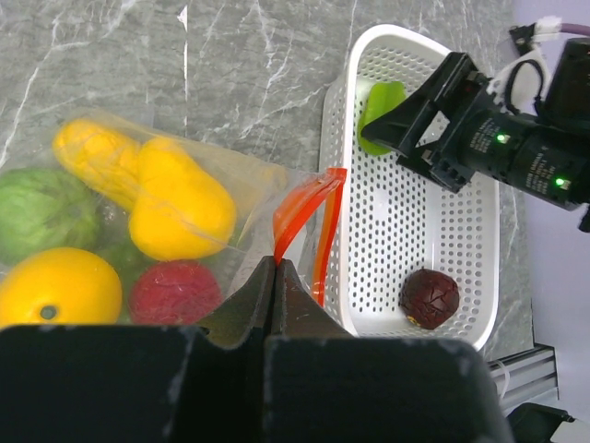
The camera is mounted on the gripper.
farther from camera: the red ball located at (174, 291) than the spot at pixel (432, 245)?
No
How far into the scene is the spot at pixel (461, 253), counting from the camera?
0.474 m
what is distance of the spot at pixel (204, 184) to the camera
0.269 m
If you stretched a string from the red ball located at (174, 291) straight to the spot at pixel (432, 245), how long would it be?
0.374 m
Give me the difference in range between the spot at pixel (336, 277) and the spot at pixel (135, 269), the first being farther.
0.062 m
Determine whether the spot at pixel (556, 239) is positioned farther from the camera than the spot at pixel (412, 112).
Yes
